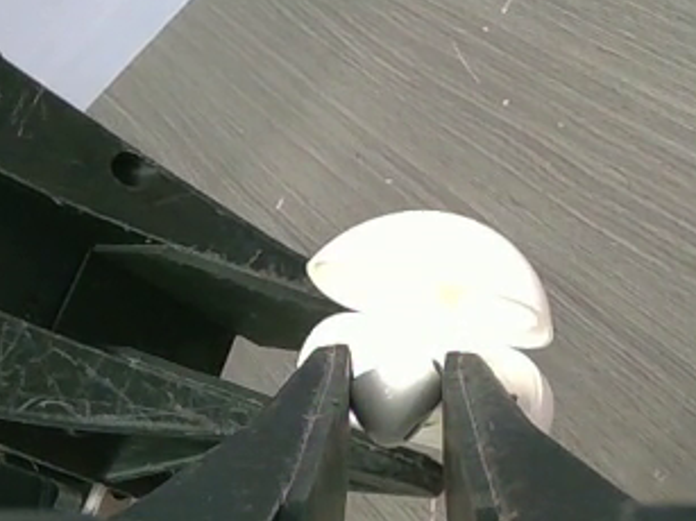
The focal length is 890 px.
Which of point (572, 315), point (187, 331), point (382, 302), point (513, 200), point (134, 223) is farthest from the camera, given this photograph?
point (513, 200)

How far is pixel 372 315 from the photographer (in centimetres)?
16.3

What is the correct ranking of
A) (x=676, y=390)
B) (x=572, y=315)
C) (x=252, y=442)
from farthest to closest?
(x=572, y=315) > (x=676, y=390) > (x=252, y=442)

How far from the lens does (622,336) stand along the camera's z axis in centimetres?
36.2

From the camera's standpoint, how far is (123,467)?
0.658 feet

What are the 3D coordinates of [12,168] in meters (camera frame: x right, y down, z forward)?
(-0.065, -0.018, 0.179)

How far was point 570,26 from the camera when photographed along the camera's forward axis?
1.489 feet

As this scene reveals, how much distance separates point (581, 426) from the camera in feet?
1.160

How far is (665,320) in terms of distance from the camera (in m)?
0.355

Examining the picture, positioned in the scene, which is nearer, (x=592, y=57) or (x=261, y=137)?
(x=592, y=57)

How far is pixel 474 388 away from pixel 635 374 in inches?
9.90

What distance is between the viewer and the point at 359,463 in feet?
0.562

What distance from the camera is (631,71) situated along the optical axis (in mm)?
421

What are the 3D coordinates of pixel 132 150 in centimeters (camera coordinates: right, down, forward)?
(-4.5, -2.3, 18.9)

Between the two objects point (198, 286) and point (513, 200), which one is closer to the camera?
point (198, 286)

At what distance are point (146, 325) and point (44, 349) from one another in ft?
0.143

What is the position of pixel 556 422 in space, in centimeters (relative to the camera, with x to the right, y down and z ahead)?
(8.6, 6.6, 36.0)

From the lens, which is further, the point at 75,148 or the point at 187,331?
the point at 187,331

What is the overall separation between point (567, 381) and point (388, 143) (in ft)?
0.579

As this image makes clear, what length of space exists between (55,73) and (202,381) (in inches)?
22.00

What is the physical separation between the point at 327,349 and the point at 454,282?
2.6cm

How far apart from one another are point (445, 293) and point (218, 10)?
511 millimetres

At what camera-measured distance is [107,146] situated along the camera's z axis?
0.187 metres
